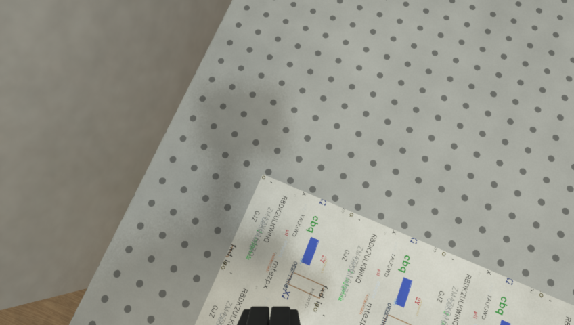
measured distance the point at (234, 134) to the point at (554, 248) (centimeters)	21.1
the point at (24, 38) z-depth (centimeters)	41.1
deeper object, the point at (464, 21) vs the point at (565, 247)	point at (464, 21)
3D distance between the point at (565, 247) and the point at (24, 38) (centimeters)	57.8
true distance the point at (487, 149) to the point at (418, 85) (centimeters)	6.1
